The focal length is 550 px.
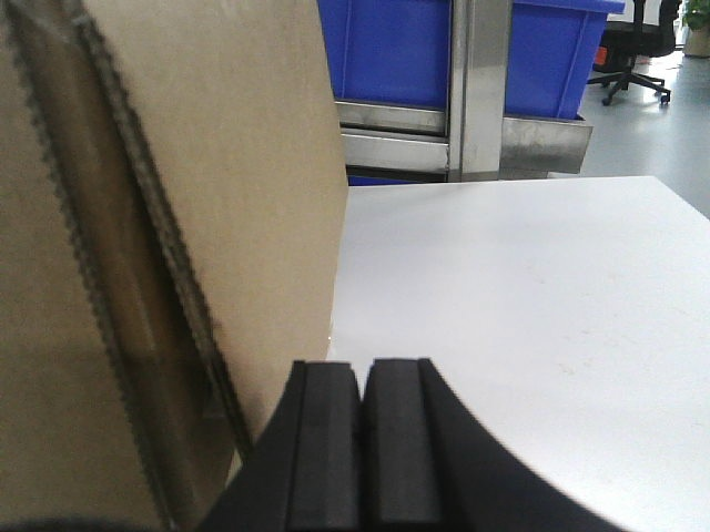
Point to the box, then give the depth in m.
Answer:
[168,222], 0.098 m

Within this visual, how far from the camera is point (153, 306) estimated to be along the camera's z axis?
0.331 ft

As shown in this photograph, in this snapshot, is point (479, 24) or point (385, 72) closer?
point (479, 24)

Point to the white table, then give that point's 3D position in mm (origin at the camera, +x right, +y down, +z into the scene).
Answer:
(533, 300), at (146, 44, 451)

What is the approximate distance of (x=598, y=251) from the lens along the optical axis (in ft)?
1.708

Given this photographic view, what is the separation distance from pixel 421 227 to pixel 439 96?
237mm

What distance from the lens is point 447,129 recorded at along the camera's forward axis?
27.65 inches

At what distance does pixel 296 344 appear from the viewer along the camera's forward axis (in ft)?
0.628

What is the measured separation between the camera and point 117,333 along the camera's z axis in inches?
3.84

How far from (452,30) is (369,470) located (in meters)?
0.645

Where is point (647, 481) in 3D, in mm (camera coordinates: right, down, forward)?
(158, 127, 299)

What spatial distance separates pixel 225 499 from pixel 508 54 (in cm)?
66.4

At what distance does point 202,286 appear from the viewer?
0.107 metres

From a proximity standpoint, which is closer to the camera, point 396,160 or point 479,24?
point 479,24

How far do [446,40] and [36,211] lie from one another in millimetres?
679

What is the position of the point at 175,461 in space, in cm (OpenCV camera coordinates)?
(-3.7, 4.4, 11.4)

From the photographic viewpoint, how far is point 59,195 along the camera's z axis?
8.5cm

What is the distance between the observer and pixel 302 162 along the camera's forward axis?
0.223 meters

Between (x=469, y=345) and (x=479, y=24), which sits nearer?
(x=469, y=345)

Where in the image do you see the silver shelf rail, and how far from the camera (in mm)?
(444,133), 720 mm
